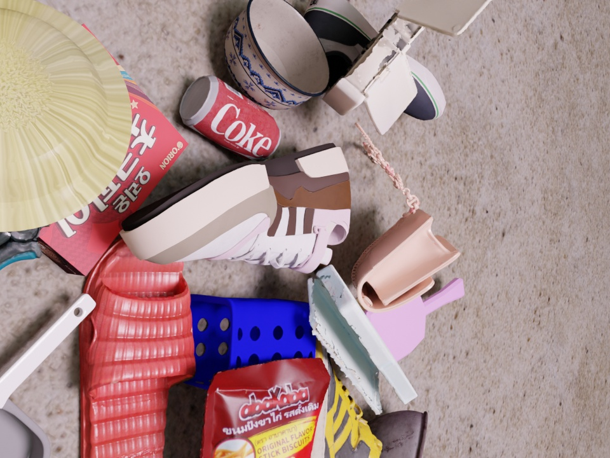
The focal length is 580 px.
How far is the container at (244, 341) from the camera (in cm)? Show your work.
Edge pixels: (193, 341), (317, 341)
Physical span ≈ 12.2 cm
Span in pixels = 317 − 193 = 124 px
Distance = focal length × physical span ÷ span in pixels = 580 × 12.2 ÷ 124 = 57.1 cm
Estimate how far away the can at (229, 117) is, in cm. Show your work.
Edge pixels: (185, 90), (275, 150)
Physical span ≈ 10.7 cm
Span in pixels = √((275 − 185)² + (150 − 90)²) = 108 px
Distance = focal length × physical span ÷ span in pixels = 580 × 10.7 ÷ 108 = 57.5 cm
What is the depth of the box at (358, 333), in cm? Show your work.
Edge pixels: (317, 272), (405, 404)
Physical span ≈ 16.9 cm
Span in pixels = √((405 − 317)² + (404 − 272)²) = 159 px
Distance = focal length × physical span ÷ span in pixels = 580 × 16.9 ÷ 159 = 61.6 cm
